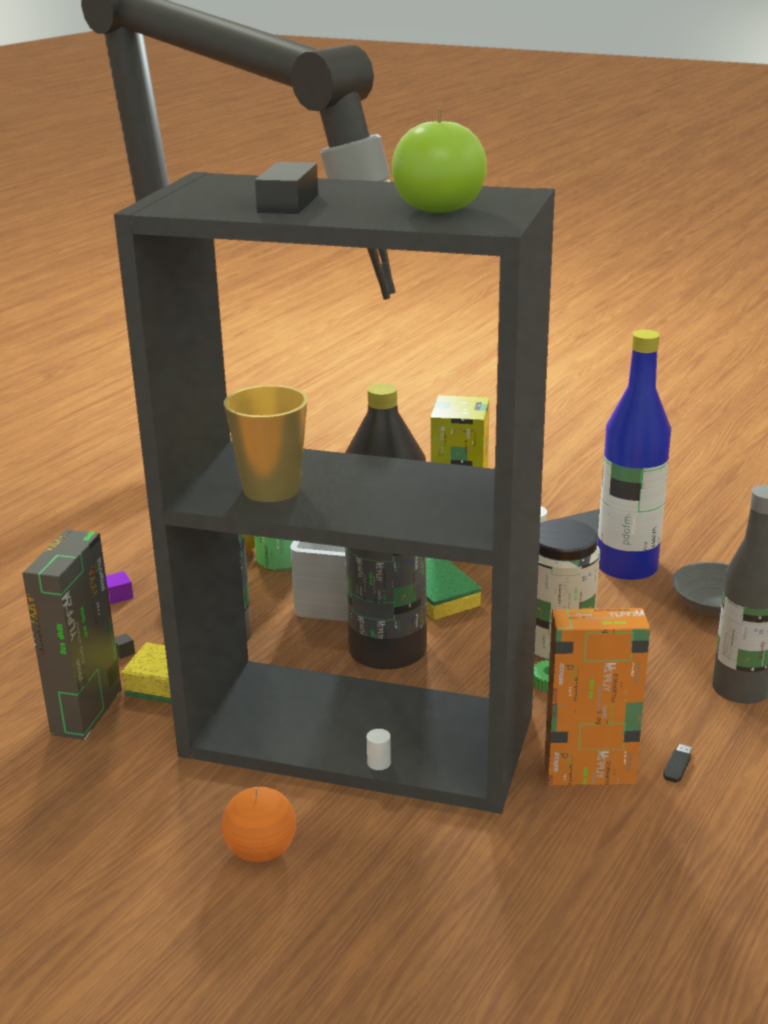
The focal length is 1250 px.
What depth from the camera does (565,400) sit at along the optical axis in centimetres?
203.7

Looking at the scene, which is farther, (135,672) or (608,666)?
(135,672)

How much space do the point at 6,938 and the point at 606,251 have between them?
2.153 meters

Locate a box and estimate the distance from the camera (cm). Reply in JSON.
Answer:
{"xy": [73, 633], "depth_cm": 122.0}

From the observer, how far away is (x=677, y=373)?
83.99 inches

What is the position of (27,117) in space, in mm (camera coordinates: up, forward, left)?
(1396, 4438, 1261)

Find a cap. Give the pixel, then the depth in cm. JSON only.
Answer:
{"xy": [378, 749], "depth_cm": 118.4}

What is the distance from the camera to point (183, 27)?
1.475m

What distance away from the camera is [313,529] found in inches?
42.34

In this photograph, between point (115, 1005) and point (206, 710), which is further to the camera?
point (206, 710)

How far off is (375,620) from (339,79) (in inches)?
22.83

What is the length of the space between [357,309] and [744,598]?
4.516ft

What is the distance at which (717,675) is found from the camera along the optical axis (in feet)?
4.305

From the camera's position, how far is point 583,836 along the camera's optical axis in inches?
44.49

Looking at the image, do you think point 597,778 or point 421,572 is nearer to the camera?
point 597,778

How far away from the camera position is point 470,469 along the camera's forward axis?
117.3cm

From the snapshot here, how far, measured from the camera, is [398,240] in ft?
3.076

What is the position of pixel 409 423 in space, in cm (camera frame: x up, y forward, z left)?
(13.9, 196.6, -4.0)

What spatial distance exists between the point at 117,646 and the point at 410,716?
350 mm
